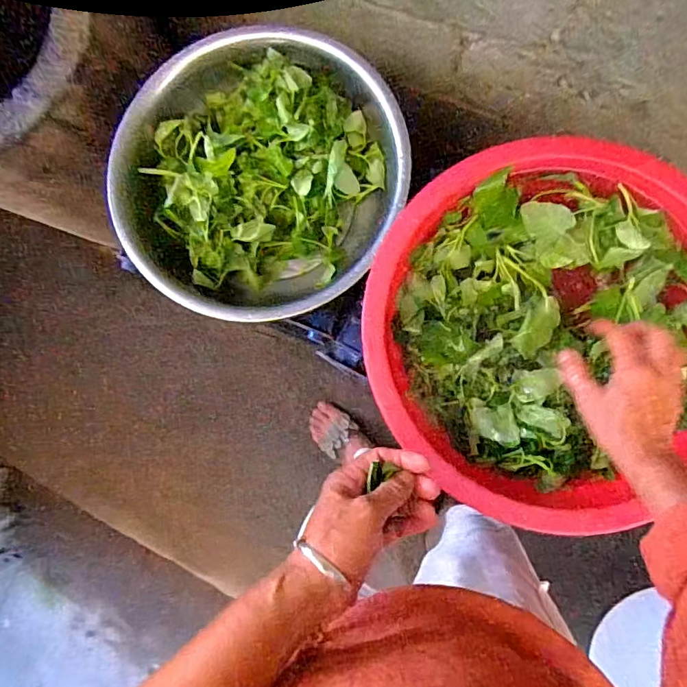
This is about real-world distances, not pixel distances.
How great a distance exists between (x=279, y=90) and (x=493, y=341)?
1.254 feet

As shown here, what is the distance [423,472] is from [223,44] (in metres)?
0.557

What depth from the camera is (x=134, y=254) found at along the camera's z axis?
60.0cm

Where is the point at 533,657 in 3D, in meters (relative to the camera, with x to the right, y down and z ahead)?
(0.133, 0.220, 0.358)

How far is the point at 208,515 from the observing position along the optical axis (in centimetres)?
113.7

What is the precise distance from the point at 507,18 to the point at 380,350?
1.255ft

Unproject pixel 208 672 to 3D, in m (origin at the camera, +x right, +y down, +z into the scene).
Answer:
(-0.078, 0.190, 0.296)

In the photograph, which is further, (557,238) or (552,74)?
(552,74)

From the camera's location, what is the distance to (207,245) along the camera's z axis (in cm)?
62.7

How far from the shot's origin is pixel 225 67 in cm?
64.2

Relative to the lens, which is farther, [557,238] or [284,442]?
[284,442]

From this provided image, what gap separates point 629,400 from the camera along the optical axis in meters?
0.426

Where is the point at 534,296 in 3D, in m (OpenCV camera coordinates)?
(0.201, -0.049, 0.537)

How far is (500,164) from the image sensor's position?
0.527 metres

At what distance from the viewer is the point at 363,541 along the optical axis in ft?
1.106

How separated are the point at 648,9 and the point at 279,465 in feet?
3.178

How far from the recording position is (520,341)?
53.1 cm

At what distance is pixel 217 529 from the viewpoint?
1132 mm

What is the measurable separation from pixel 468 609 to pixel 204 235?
0.481 meters

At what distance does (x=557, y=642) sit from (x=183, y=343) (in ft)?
3.163

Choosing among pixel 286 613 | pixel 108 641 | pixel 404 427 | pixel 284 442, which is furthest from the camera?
pixel 108 641

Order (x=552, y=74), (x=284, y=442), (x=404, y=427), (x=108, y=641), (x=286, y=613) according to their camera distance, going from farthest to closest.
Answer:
(x=108, y=641) > (x=284, y=442) > (x=552, y=74) > (x=404, y=427) > (x=286, y=613)
